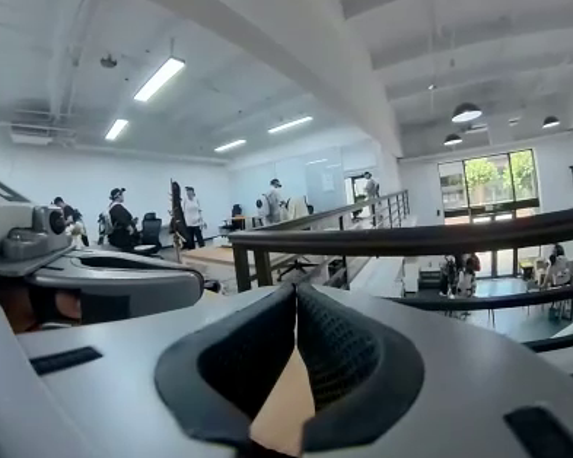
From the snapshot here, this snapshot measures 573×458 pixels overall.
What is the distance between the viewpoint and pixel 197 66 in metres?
3.32

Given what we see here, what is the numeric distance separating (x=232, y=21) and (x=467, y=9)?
13.225 feet

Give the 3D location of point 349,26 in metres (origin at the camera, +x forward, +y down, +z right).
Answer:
(2.448, -3.114, 0.979)

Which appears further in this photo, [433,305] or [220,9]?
[220,9]

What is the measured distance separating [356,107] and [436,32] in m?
2.56

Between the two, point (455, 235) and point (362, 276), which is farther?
point (362, 276)

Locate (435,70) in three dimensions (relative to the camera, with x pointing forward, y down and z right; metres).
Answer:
(3.373, -3.290, 3.277)

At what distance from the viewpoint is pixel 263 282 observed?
1.03 m

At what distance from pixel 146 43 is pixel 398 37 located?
4.46m

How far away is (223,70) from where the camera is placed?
140.92 inches

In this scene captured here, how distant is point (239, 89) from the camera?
435.0cm

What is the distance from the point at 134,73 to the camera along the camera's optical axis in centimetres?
314.6

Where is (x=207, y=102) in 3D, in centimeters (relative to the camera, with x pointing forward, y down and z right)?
(479.5, -309.2, -205.1)

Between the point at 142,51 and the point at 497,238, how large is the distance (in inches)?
187.97

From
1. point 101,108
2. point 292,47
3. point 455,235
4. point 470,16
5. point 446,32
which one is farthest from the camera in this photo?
point 101,108

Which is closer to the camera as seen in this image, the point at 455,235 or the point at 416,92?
the point at 455,235

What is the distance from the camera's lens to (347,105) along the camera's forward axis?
2364 millimetres

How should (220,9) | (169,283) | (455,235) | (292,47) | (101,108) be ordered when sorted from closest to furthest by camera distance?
(169,283) → (455,235) → (220,9) → (292,47) → (101,108)

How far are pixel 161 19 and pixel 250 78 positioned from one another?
7.258ft

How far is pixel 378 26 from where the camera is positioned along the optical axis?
2.51 metres

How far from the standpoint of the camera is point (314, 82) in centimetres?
172.3

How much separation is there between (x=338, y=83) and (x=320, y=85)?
0.40m

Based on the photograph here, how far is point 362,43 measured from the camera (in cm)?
294.6
